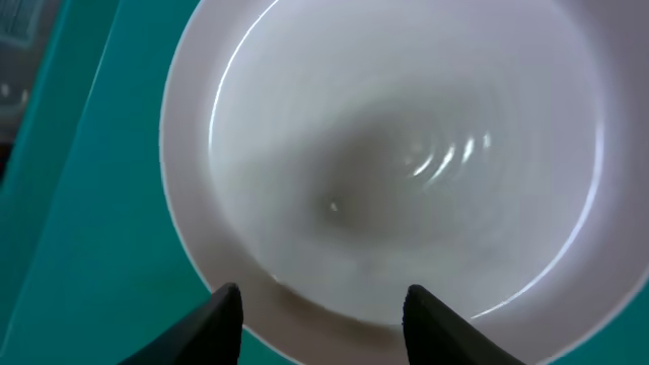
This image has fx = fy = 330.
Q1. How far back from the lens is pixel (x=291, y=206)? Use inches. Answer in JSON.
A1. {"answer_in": 5.8}

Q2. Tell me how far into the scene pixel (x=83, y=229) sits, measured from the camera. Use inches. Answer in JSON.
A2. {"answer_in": 6.5}

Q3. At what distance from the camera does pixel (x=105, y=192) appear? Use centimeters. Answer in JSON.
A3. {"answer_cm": 16.4}

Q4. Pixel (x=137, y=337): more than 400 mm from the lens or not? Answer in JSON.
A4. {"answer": false}

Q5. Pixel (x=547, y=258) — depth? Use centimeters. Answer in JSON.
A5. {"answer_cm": 13.3}

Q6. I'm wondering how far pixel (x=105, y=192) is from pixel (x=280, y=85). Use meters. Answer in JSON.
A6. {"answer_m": 0.103}

